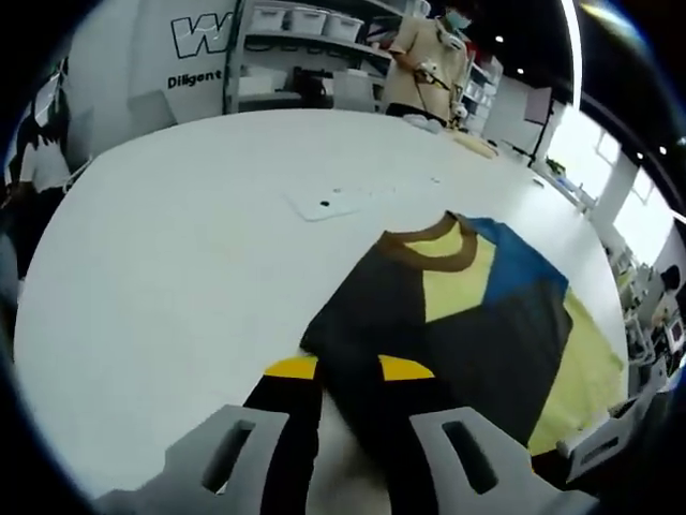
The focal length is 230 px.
The camera is separated from the point at x=263, y=78 by 123.2 centimeters.
Measured point to point, the point at x=381, y=79 and the point at x=494, y=214 are 247.8 centimeters apart.
The camera's distance to the point at x=251, y=433 comes out to 5.0 centimeters.
From where the picture was taken, the point at x=494, y=214 is about 32.7 centimeters away.
Seen from the camera, the point at x=322, y=263 lies at a depth of 17.7 centimeters.
The point at x=251, y=433 lies at a distance from the point at x=322, y=263 of about 13.7 centimeters.
Looking through the camera, the point at x=381, y=341 is about 13.3 centimeters away.
